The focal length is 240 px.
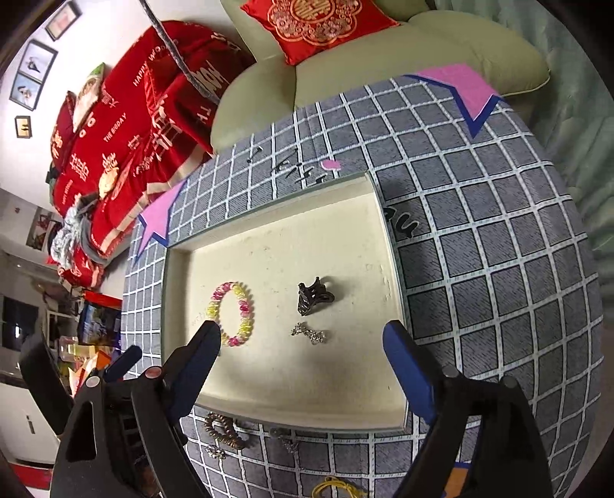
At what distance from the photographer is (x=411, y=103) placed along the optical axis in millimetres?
223

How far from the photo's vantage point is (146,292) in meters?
0.377

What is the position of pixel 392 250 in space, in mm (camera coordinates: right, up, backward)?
(68, 9, -168)

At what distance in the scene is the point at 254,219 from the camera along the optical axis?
25.6 centimetres

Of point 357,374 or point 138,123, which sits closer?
point 357,374

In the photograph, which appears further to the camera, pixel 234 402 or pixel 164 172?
pixel 164 172

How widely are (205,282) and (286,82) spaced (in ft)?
1.924

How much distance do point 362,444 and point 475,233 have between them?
0.211 metres

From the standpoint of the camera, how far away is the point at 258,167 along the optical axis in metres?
0.306

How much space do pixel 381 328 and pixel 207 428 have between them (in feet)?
0.768

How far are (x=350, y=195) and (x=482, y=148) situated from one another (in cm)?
16.1

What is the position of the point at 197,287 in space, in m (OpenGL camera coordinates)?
(-0.138, -0.035, -0.296)

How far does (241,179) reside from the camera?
0.315 m

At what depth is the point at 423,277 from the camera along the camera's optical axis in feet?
0.585

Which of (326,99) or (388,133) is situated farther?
(326,99)

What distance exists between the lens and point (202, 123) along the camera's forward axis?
0.645 metres

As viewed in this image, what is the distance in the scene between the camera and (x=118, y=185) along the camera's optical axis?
101.1 cm
